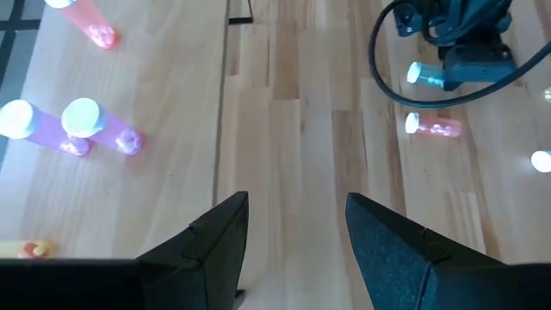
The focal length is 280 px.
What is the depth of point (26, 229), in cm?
23.1
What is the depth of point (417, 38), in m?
0.413
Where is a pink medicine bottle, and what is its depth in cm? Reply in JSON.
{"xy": [108, 38], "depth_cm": 26.7}
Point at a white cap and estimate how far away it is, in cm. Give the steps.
Location: (83, 116)
Opposite edges: (69, 133), (98, 104)
Size in pixels = √((98 - 69)² + (133 - 104)²) = 41 px
Real size ≈ 2.7 cm
Depth = focal length · real size / size in pixels = 280 · 2.7 / 41 = 18.4 cm
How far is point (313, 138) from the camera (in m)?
0.388
